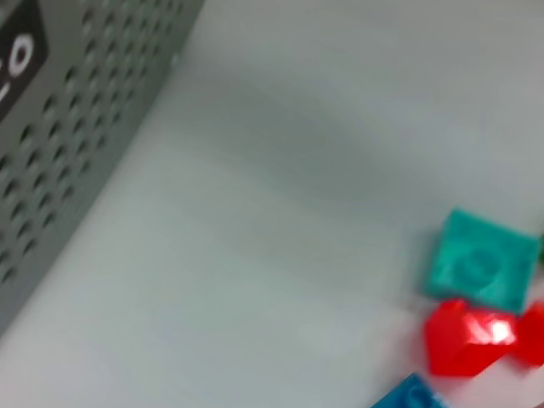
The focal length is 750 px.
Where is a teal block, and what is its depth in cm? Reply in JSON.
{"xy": [484, 261], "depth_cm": 25.9}
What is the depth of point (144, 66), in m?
0.24
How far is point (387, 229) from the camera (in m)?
0.27
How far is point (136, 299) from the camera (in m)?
0.25
